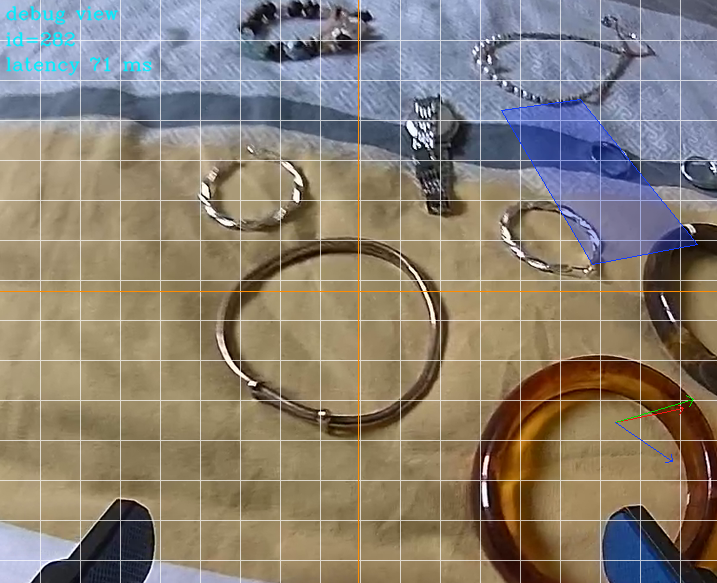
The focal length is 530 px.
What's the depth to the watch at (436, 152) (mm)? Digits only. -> 215
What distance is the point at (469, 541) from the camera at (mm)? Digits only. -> 129
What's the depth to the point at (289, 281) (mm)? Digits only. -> 177
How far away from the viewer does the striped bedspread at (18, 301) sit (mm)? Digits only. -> 165
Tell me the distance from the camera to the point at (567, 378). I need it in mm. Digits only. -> 145
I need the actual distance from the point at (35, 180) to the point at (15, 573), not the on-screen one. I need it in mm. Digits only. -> 154
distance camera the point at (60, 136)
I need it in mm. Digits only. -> 210
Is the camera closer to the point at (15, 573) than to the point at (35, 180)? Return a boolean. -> True
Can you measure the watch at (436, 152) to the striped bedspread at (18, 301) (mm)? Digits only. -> 172
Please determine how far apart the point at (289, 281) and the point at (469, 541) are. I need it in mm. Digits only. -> 99
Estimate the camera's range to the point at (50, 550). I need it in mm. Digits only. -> 122
